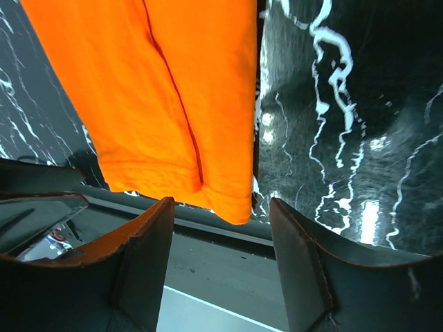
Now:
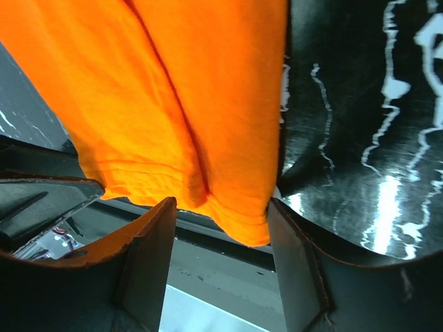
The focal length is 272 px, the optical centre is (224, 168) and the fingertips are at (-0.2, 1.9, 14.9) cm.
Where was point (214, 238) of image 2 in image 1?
[205, 232]
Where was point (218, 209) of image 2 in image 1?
[210, 194]
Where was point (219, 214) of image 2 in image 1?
[211, 198]
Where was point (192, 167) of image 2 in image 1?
[192, 162]
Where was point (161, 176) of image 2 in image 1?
[166, 172]
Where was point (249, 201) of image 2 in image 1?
[234, 186]
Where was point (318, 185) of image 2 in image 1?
[282, 174]
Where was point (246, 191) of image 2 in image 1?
[232, 178]
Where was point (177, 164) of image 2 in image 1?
[180, 162]
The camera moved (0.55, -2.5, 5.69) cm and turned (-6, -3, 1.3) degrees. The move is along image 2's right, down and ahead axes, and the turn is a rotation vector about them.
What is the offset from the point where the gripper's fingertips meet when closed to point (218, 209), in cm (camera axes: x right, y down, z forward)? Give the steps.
Match in image 1: (210, 194)
Lens distortion: small
With the camera's turn undone = (210, 194) rotated by (6, 3, -1.3) degrees = (225, 166)
Parallax in y = 166 - 209 = -43 px
Pixels from centre = 166 - 168 = -2 px
Depth = (focal length · move down - pixels from centre · move ahead) / parallax = (272 · (-2.5) - (-2) · 5.69) / (-43) = (-680 - (-11.38)) / (-43) = -668.62 / (-43) = 15.5 cm
Right of the camera = (x - centre x) · depth / focal length = (218 - 224) · 15.5 / 272 = -0.3 cm
Down from the camera = (y - centre y) · depth / focal length = (209 - 168) · 15.5 / 272 = 2.3 cm
Offset = (right, down, depth) - fingertips = (-0.3, 2.3, 15.5) - (-0.2, 1.9, 14.9) = (-0.1, 0.4, 0.6) cm
Between the fingers? yes
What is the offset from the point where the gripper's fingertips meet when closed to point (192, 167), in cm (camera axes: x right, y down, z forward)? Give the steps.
Match in image 1: (192, 162)
Lens distortion: small
With the camera's turn undone = (192, 162) rotated by (6, 3, -1.3) degrees = (206, 134)
Parallax in y = 134 - 167 = -33 px
Pixels from centre = 134 - 168 = -34 px
Depth = (focal length · move down - pixels from centre · move ahead) / parallax = (272 · (-2.5) - (-34) · 5.69) / (-33) = (-680 - (-193.46)) / (-33) = -486.54 / (-33) = 14.7 cm
Right of the camera = (x - centre x) · depth / focal length = (192 - 224) · 14.7 / 272 = -1.7 cm
Down from the camera = (y - centre y) · depth / focal length = (167 - 168) · 14.7 / 272 = -0.1 cm
Offset = (right, down, depth) - fingertips = (-1.7, -0.1, 14.7) - (-0.2, 1.9, 14.9) = (-1.5, -2.0, -0.2) cm
Between the fingers? maybe
